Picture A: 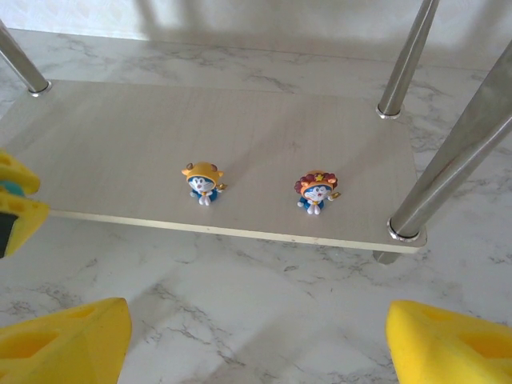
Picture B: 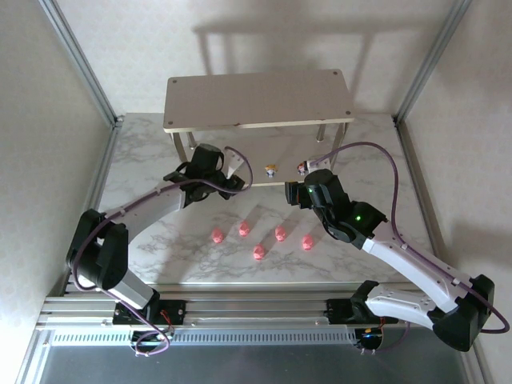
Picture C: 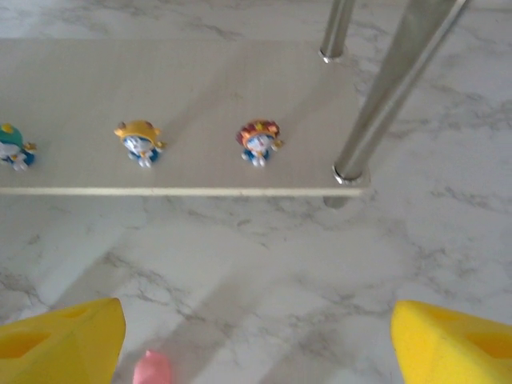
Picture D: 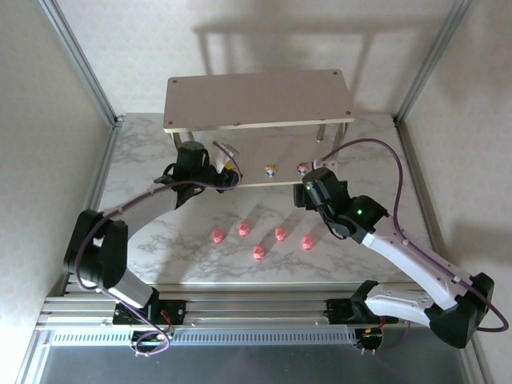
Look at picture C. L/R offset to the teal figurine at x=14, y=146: 21.7 centimetres to the left
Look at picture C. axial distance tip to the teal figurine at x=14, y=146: 19.7 centimetres
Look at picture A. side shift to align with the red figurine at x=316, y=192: 5.1 centimetres to the right
